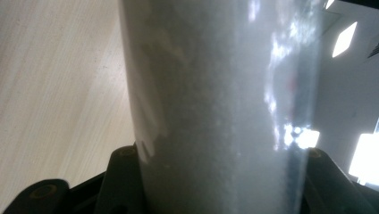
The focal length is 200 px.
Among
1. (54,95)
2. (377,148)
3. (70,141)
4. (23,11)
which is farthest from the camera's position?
(377,148)

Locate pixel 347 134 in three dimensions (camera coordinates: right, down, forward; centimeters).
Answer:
(161.3, 28.8, 196.6)

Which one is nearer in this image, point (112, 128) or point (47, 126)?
point (47, 126)

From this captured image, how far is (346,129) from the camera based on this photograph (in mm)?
1971

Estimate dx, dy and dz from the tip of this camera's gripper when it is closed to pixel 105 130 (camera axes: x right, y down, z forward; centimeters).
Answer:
(-13.1, 2.8, 17.3)

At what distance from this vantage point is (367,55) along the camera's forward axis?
1.91 m

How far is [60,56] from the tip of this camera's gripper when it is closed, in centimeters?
15.1

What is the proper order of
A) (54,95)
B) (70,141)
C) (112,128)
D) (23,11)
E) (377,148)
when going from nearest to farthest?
(23,11)
(54,95)
(70,141)
(112,128)
(377,148)

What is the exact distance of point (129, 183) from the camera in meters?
0.06

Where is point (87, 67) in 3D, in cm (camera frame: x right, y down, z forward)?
(-11.1, -4.3, 21.2)

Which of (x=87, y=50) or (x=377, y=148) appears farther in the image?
(x=377, y=148)

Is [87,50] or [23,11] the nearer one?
[23,11]

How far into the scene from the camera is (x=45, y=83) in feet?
0.56

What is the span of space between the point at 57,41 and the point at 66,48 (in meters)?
0.01

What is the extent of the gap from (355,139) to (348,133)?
8.6 centimetres

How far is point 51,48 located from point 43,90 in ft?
0.12

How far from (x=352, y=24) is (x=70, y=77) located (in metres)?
2.61

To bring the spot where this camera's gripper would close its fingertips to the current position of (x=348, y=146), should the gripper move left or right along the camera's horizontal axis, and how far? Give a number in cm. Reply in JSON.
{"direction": "right", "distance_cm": 161.0}

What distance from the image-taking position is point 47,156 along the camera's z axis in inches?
7.79

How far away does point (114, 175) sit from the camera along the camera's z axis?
0.07 metres

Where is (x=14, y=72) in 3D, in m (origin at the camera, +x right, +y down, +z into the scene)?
(-0.130, -0.026, 0.144)

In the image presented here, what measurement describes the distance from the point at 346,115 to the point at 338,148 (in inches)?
13.70

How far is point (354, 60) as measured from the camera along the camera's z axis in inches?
76.50

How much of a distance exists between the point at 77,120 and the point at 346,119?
2.47 m

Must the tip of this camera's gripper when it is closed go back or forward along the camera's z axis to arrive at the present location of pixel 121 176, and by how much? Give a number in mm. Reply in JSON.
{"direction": "back", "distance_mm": 46}

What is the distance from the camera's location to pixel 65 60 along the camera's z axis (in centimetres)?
18.2

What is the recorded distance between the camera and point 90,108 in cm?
23.7
